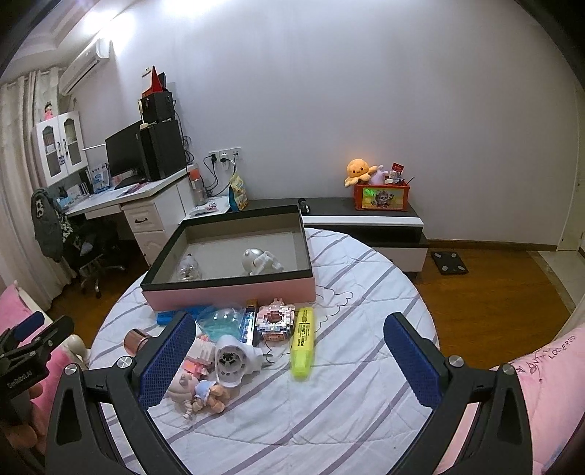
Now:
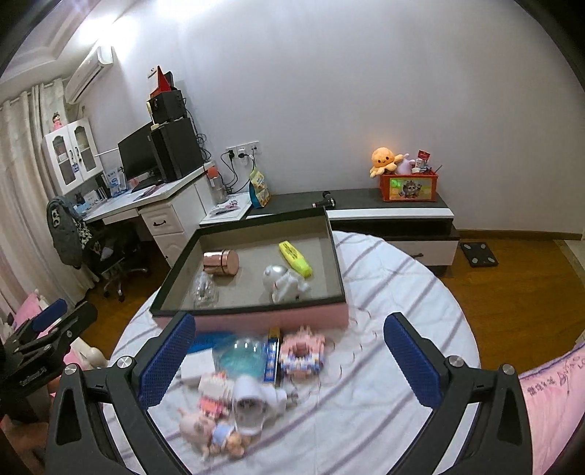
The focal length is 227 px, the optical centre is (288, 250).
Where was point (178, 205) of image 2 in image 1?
[160, 204]
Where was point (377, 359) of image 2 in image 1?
[342, 327]
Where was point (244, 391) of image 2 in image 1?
[225, 343]
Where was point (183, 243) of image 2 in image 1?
[163, 239]
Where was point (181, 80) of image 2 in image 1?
[172, 82]
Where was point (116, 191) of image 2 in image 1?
[99, 187]
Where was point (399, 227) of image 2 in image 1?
[369, 234]
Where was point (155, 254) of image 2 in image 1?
[133, 253]
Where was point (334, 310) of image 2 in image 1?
[304, 284]
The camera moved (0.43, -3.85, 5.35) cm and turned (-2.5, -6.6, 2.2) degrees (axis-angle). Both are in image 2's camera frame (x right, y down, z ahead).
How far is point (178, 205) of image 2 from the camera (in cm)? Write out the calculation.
Same point in image 1: (160, 204)
Lens distortion: too large to triangulate
Depth by eye ≈ 113.6 cm
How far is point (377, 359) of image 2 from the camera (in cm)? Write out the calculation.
Same point in image 1: (342, 327)
Lens distortion: too large to triangulate
Depth by eye ≈ 22.0 cm
